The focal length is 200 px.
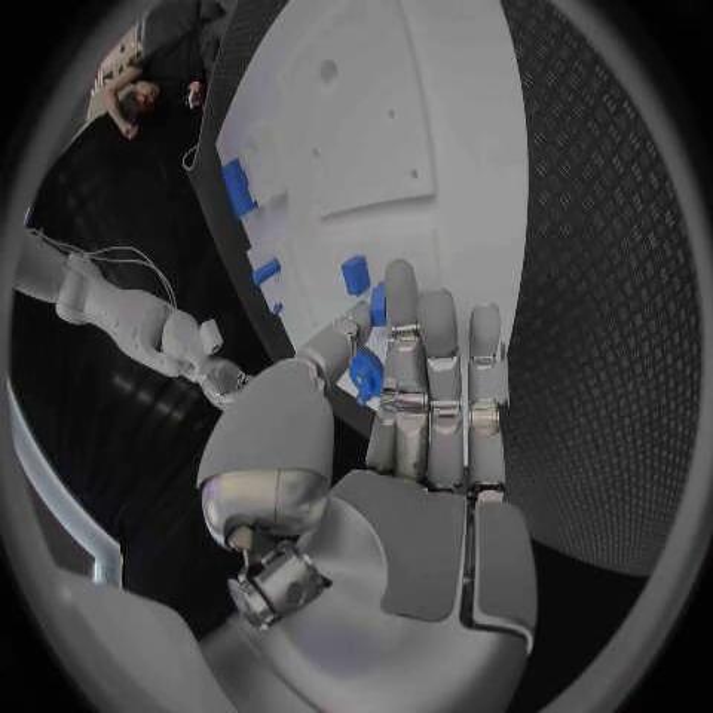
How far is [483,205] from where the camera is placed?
8.1cm

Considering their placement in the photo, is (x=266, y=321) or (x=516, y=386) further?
(x=266, y=321)

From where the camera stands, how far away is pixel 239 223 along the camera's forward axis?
11.79 inches

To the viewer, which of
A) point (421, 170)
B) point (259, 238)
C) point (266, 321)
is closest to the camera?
point (421, 170)

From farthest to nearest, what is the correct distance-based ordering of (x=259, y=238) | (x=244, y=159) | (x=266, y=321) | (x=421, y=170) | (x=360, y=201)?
1. (x=266, y=321)
2. (x=259, y=238)
3. (x=244, y=159)
4. (x=360, y=201)
5. (x=421, y=170)

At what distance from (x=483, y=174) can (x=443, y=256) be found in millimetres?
47

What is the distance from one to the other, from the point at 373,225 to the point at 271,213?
0.155 metres

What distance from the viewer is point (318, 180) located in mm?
133

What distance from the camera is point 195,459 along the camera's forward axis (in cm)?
106.2

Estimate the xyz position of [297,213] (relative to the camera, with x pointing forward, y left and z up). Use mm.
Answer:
(181, 62, 117)

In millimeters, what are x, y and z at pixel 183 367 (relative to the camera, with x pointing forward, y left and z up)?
(308, 345, -17)

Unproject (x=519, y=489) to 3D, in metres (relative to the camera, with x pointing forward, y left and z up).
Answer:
(0.169, -0.183, -0.122)

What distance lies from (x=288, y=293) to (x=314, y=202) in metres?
0.134

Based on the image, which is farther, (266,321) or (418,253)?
(266,321)

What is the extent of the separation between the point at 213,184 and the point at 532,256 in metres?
0.525

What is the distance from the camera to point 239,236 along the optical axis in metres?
0.333

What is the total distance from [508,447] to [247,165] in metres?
0.364

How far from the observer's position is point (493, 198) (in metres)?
0.076

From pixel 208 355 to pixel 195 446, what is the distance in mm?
1201

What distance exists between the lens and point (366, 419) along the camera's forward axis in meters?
0.366

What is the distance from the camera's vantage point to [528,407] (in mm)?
123

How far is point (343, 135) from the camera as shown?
0.100m

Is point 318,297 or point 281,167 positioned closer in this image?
point 281,167
